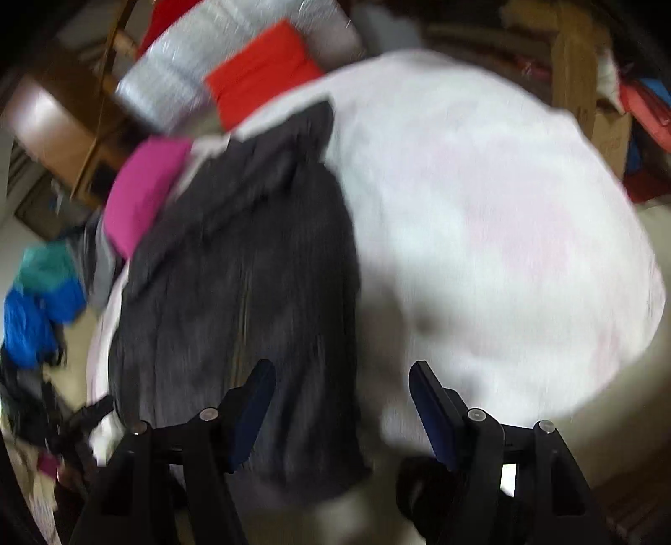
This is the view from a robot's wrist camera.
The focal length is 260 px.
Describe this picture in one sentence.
A blurry, tilted view past black gripper fingers shows a dark garment laid on a white surface, with pink and red cushions and assorted household clutter around it.

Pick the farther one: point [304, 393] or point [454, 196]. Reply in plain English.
Point [454, 196], it's more distant.

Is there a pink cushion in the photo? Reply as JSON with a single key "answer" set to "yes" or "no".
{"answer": "yes"}

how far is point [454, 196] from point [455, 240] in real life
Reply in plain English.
46 mm

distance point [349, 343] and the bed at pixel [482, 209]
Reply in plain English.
Approximately 146 mm.

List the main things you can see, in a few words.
Dark garment, white bedding, pink cushion, red cushion, silvery item, cardboard, black gripper fingers

